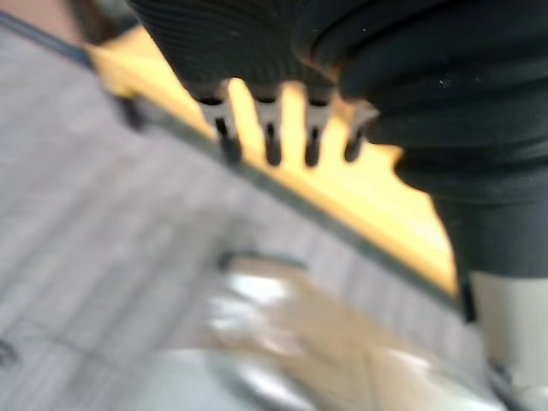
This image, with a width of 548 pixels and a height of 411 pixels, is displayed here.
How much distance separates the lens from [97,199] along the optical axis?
48.5cm

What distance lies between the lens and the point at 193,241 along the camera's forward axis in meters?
0.503

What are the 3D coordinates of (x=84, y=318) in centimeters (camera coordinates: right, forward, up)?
(-32.1, 41.8, -16.8)

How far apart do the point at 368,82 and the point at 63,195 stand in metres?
0.591

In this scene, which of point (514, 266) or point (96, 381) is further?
point (96, 381)

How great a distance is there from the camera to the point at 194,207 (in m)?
0.525

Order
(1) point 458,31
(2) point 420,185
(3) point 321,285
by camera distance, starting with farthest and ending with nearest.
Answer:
(3) point 321,285 → (2) point 420,185 → (1) point 458,31

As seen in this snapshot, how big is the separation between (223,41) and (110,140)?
1.867ft

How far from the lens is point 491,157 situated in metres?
0.054

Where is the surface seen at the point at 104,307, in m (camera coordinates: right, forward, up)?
(-0.297, 0.430, -0.155)

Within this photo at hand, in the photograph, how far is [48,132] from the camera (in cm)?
50.6

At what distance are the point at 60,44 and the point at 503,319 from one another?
2.618 feet

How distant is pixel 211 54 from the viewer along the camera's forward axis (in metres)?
0.083

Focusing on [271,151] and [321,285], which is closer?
[271,151]

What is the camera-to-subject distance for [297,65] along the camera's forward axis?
9.0cm

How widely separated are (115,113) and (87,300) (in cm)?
37.7

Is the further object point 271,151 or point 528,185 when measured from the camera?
point 271,151

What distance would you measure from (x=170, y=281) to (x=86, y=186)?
0.244 meters

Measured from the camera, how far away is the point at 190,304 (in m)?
0.465

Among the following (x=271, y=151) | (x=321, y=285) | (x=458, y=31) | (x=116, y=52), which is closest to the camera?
(x=458, y=31)

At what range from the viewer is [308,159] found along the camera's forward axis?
16.5 cm

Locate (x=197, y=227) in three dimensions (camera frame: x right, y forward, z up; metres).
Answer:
(-0.169, 0.514, -0.025)

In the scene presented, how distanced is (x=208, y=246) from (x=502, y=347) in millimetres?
473
